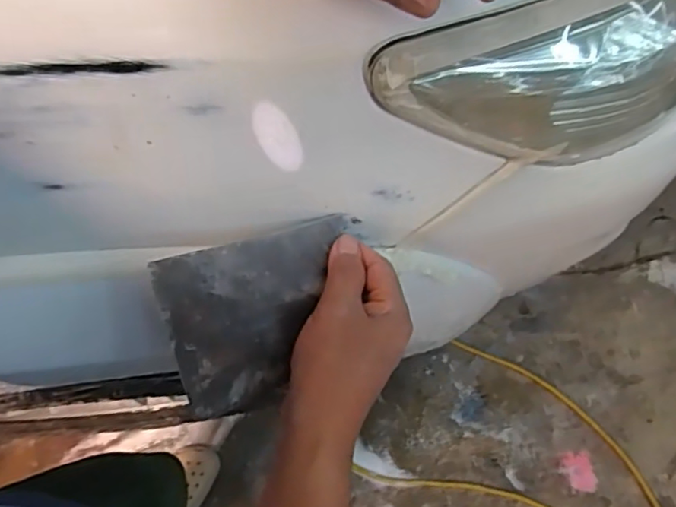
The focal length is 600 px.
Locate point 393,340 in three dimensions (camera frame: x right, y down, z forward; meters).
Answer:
(0.034, 0.054, 0.367)

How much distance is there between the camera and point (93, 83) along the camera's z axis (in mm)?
278

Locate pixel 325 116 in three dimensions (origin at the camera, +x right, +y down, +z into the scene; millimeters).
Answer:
(-7, -76, 334)

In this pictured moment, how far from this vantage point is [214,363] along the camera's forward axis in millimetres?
346

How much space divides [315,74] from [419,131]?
0.298ft

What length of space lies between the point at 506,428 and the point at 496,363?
0.145 meters

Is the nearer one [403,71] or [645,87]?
[403,71]

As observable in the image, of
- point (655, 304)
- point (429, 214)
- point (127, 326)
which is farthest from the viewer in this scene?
point (655, 304)

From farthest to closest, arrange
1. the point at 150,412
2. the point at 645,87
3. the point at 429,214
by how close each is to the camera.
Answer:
the point at 150,412
the point at 429,214
the point at 645,87

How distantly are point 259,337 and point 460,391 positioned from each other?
43.15 inches

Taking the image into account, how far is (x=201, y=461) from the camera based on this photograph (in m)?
1.285

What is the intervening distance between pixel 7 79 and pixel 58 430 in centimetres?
108.5

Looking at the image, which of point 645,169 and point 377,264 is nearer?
point 377,264

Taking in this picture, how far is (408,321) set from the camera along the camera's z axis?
0.380 m

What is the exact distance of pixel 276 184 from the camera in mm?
362

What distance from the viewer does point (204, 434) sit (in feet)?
4.361

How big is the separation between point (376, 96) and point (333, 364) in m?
0.155

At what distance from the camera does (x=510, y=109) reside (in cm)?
35.7

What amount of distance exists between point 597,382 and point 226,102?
131.2cm

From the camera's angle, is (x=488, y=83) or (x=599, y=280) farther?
(x=599, y=280)

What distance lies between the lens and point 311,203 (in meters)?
0.387

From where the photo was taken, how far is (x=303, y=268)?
0.389m

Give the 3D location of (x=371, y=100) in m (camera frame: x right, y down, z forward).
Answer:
(0.019, -0.086, 0.336)
